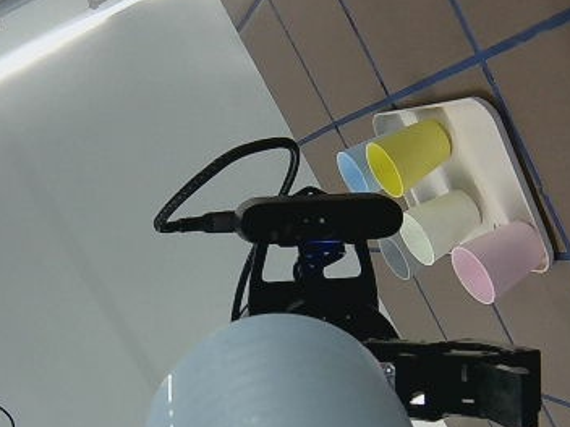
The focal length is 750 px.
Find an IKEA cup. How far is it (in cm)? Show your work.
Location: (493, 261)
Endpoints: (460, 281), (541, 241)
Span in the image = sqrt((541 - 460)^2 + (281 - 241)^2) = 90 px
Real span ≈ 10.2 cm
Distance = focal length * real span / span in the image = 750 * 10.2 / 90 = 85.0 cm
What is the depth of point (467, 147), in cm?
89.5
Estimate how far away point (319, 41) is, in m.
1.115
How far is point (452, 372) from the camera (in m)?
0.349
